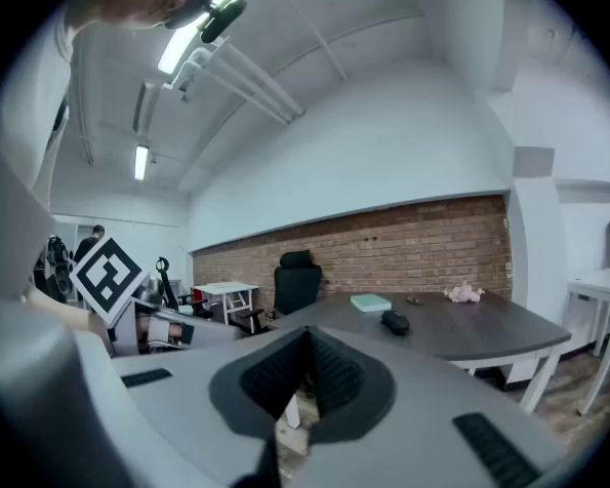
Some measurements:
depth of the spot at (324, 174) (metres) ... 1.3
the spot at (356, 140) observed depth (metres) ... 1.2
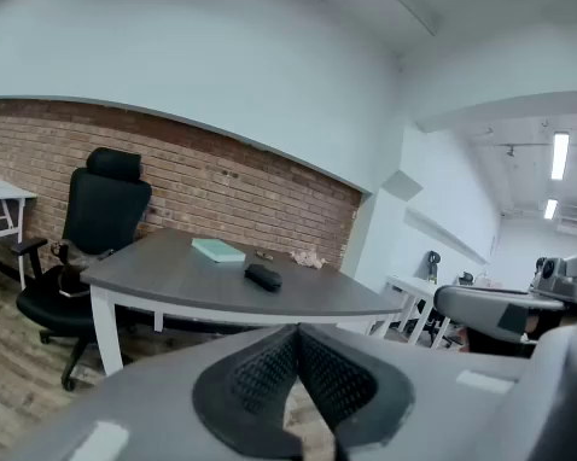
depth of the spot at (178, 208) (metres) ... 1.0
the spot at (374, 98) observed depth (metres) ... 1.3
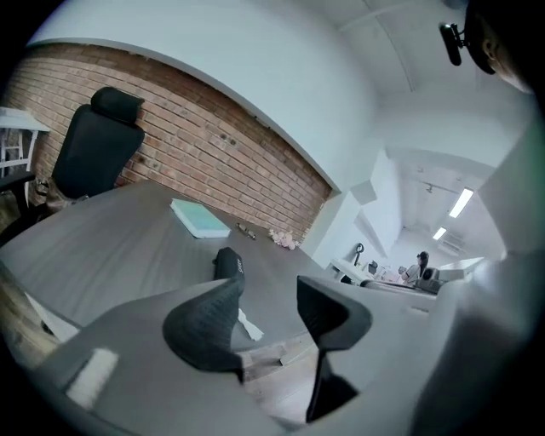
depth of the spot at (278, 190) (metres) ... 1.0
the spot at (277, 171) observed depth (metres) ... 0.9
